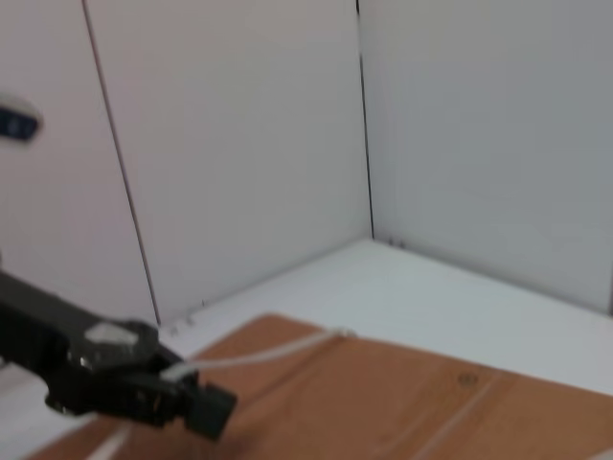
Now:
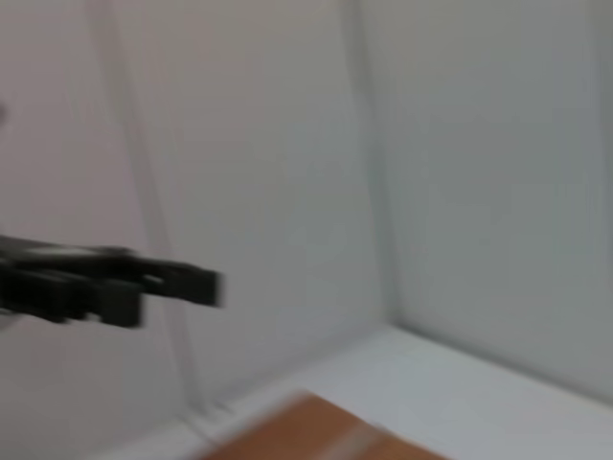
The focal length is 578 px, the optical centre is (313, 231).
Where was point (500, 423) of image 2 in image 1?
[506, 354]
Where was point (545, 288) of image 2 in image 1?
[559, 214]
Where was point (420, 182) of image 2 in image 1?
[427, 99]
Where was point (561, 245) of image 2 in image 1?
[581, 168]
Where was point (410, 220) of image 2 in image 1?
[415, 142]
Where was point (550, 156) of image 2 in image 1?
[575, 68]
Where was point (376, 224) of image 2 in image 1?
[378, 146]
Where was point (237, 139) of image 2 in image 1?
[226, 49]
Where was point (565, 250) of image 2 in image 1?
[585, 173]
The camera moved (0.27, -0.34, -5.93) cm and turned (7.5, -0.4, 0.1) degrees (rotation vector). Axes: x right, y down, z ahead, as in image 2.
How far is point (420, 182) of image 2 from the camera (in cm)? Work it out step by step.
Same point in image 1: (427, 99)
Lens distortion: small
Without the rotation = (427, 99) rotated by (-7.5, 0.4, -0.1) degrees = (429, 176)
Shift in x = 429 - 420 = 9 px, too small to triangulate
Depth by eye ≈ 94.5 cm
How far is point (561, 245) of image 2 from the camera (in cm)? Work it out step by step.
Same point in image 1: (581, 168)
Lens distortion: small
Without the rotation = (581, 168) rotated by (-7.5, 0.4, -0.1) degrees = (584, 243)
Shift in x = 584 - 561 = 23 px
Pixels from centre = 584 - 313 = 271 px
Depth = (focal length · move right - pixels from centre · move ahead) / shift = (578 · 0.27 - 271 · (-5.93)) / 23 = (156.06 - (-1607.03)) / 23 = 1763.09 / 23 = 76.7 cm
